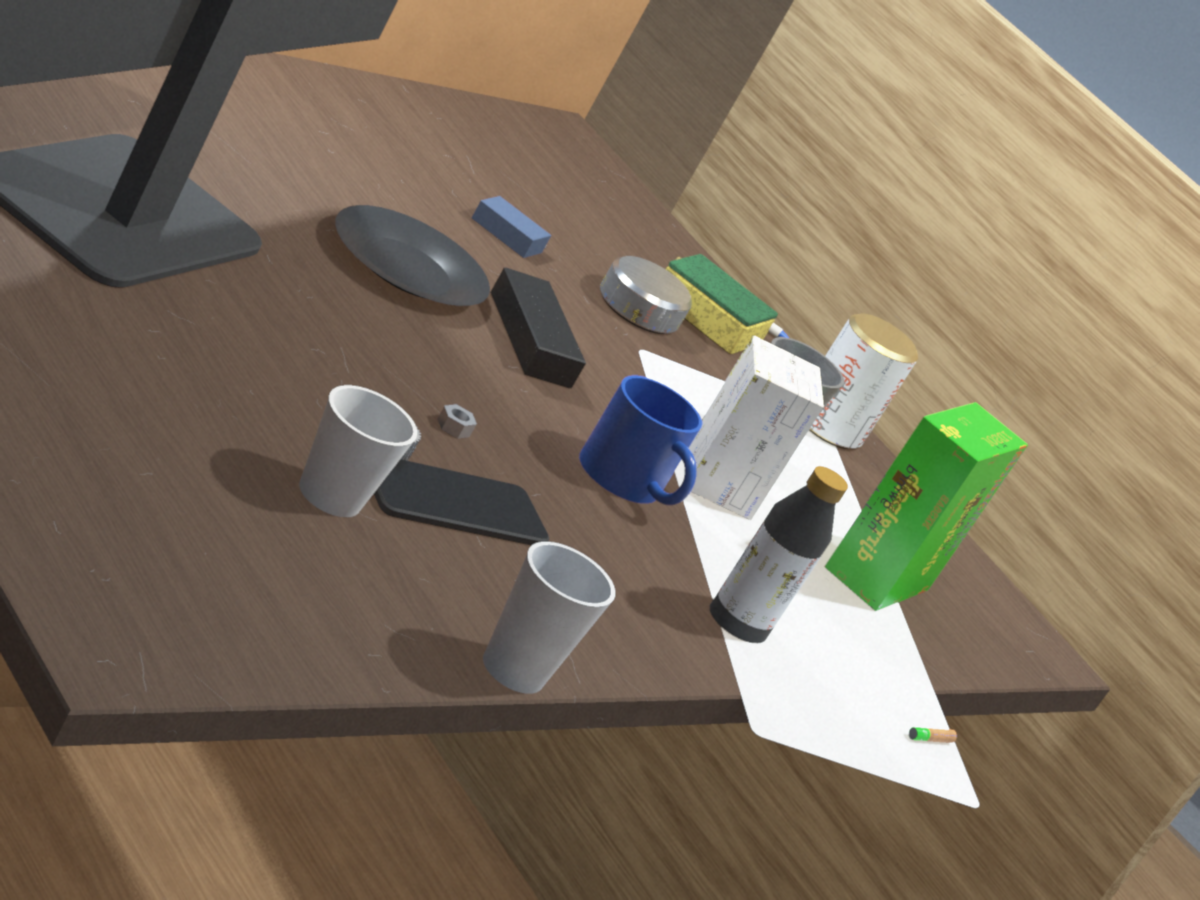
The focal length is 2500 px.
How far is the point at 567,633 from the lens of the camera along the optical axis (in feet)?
5.586

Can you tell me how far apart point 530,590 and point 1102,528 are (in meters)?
0.974

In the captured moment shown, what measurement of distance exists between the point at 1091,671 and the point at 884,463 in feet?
0.955

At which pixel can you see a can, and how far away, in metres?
[866, 379], 2.302 metres

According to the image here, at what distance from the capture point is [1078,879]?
2498 millimetres

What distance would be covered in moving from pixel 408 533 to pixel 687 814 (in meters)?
1.146

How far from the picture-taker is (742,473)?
2105 millimetres

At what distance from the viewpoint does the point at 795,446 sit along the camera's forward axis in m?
2.091

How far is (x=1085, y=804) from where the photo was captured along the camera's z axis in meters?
2.496

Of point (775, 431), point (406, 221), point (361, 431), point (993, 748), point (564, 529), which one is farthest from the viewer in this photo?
point (993, 748)

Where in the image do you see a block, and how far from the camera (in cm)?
(511, 226), 234.5 cm

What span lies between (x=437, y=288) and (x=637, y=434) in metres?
0.276

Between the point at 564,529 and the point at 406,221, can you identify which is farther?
the point at 406,221

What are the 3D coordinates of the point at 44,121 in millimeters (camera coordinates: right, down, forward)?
(-466, -275, 2095)

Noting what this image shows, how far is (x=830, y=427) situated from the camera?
2.327 m

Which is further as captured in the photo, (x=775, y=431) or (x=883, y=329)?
(x=883, y=329)

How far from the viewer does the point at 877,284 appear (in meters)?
2.728

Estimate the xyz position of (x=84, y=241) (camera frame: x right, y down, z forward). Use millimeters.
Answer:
(-399, -162, 1936)

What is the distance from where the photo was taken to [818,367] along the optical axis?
223.0 cm
